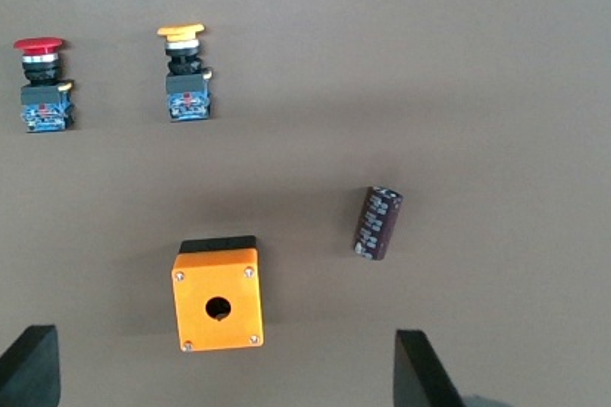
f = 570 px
[INFO] the orange box width: 7.1 cm
[INFO] depth at the orange box: 48.1 cm
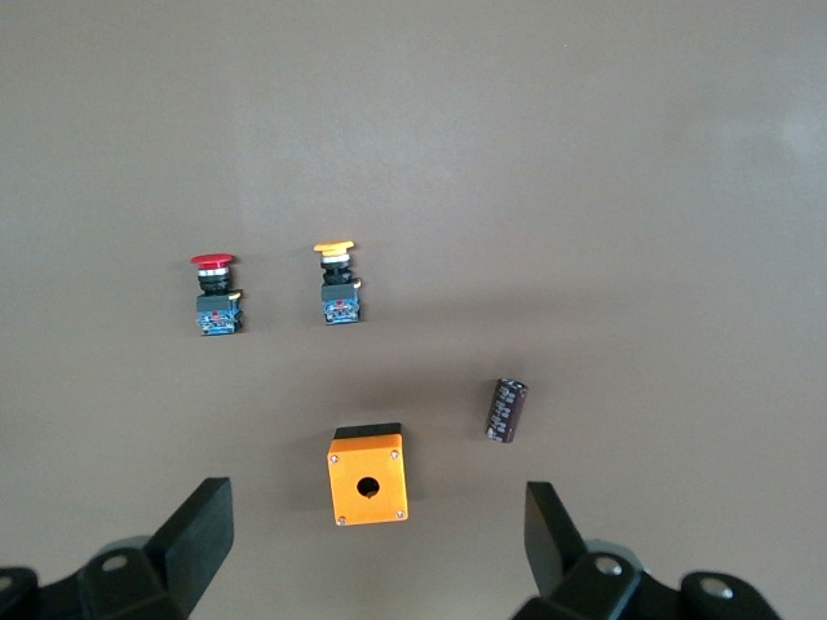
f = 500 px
[INFO] depth at the orange box: 48.1 cm
